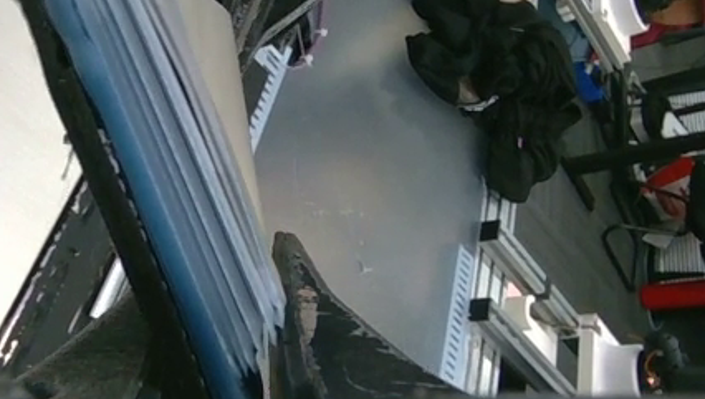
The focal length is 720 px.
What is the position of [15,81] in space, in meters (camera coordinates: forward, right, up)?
(0.443, -0.223, 0.078)

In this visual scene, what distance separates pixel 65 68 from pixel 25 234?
15.71 inches

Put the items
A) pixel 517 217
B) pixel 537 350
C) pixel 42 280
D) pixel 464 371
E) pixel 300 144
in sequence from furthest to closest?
pixel 517 217, pixel 537 350, pixel 464 371, pixel 300 144, pixel 42 280

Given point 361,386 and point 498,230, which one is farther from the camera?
point 498,230

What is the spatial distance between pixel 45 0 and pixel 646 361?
1.081 metres

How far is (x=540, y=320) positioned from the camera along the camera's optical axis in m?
1.032

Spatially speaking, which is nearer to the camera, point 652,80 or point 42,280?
point 42,280

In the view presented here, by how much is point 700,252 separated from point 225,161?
4767 millimetres

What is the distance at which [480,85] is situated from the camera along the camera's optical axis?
936mm

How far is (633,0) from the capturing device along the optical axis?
153.9 cm

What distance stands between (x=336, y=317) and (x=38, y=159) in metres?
0.406

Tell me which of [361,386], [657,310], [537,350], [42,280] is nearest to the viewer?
[361,386]

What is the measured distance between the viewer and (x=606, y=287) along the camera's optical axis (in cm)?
410.5

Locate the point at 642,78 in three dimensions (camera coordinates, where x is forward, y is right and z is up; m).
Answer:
(4.918, 1.844, 0.791)

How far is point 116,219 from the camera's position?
79 millimetres

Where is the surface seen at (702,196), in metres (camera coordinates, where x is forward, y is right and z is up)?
(4.222, 1.871, 0.028)

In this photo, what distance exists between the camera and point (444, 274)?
33.64 inches

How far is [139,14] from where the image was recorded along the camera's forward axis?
0.080 meters

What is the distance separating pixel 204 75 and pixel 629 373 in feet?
3.487

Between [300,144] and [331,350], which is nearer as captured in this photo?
[331,350]

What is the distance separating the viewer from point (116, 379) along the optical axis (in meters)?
0.074

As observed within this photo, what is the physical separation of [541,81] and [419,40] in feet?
0.635

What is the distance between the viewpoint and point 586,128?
14.678ft
